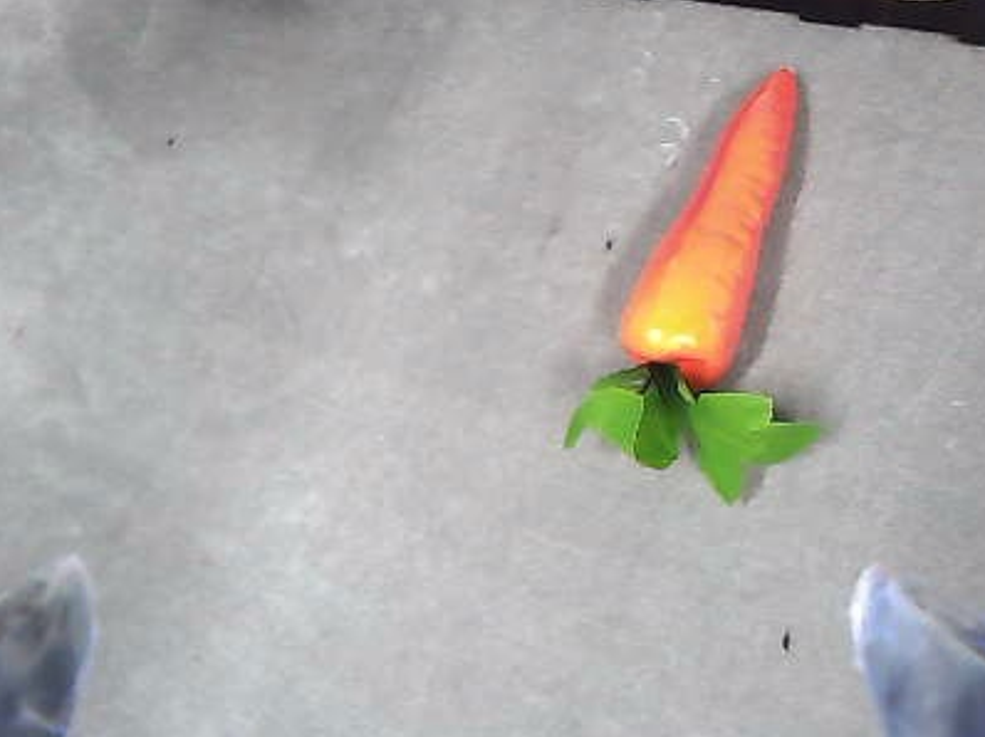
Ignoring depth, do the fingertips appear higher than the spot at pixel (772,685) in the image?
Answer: Yes.
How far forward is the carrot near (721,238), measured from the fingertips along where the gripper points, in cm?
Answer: Around 27.5 cm to go.
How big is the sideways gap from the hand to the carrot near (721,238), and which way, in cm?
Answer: Something like 8.6 cm right.
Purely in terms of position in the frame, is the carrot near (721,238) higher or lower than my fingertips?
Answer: In the frame, the carrot near (721,238) appears higher than the fingertips.
